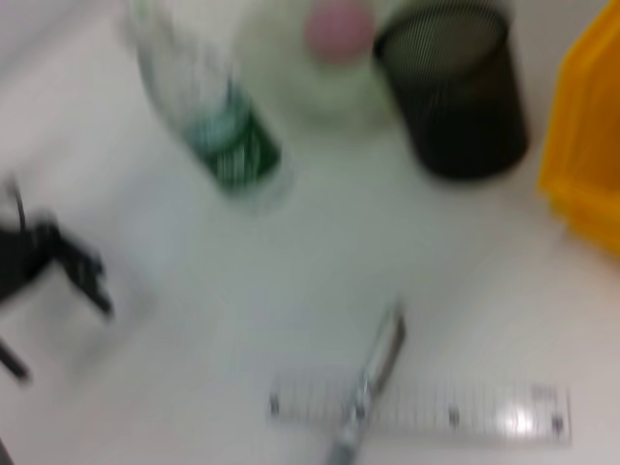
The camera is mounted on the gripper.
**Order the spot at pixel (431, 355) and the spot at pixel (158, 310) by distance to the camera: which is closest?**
The spot at pixel (431, 355).

